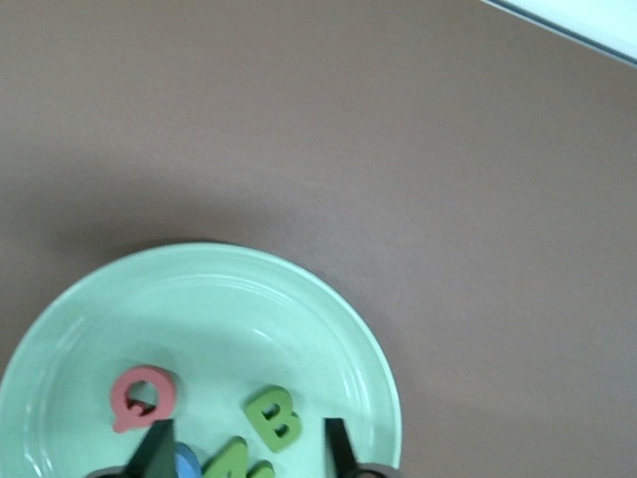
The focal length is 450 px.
Project the fingertip-to-green plate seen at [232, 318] vector onto the approach axis: how long is it? Use a full sentence.

Depth-wise, along the approach, the green plate lies in front of the fingers by 2.7 inches.

Looking down the gripper's axis, how far ahead of the tips is the small green letter seen at [270, 414]? Use a full sentence.

The axial distance from the jaws to the small green letter seen at [270, 414] is 2.7 inches.

Before grasping the green plate, what lateral and vertical alignment move is needed? Use a full sentence.

The planar move that aligns the end effector with the green plate is 0.4 inches left and 1.2 inches up.

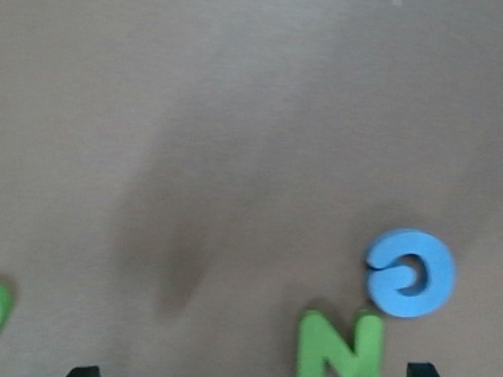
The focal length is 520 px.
Project the fingertip-to-blue curled letter vector onto the approach axis: how long is it? Use a full sentence.

Depth-wise, along the approach, the blue curled letter lies in front of the fingers by 0.8 inches.

Before grasping the blue curled letter, what lateral and vertical alignment move is needed? Use a full sentence.

The planar move that aligns the end effector with the blue curled letter is 1.9 inches right and 0.8 inches up.

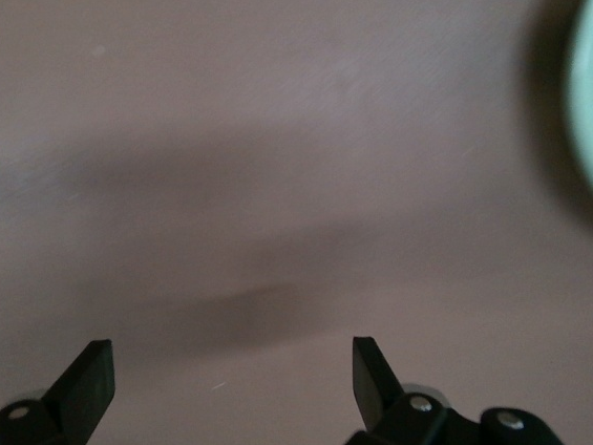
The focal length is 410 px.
Project the fingertip-to-green plate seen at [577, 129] vector onto the approach axis: how long is it? Use a full sentence.

Depth-wise, along the approach, the green plate lies in front of the fingers by 1.3 inches.

Before grasping the green plate, what lateral and vertical alignment move is needed? Use a full sentence.

The planar move that aligns the end effector with the green plate is 6.3 inches right and 3.5 inches up.

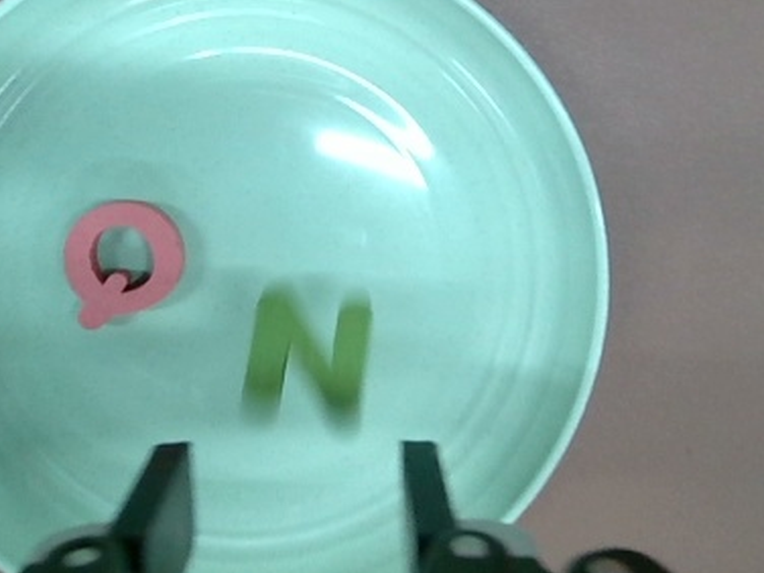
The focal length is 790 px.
Project the fingertip-to-green plate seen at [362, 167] vector onto the approach axis: how long is it? Use a full sentence.

Depth-wise, along the approach, the green plate lies in front of the fingers by 2.6 inches.

Before grasping the green plate, what lateral and vertical alignment move is needed? Use a full sentence.

The planar move that aligns the end effector with the green plate is 0.6 inches right and 2.4 inches up.

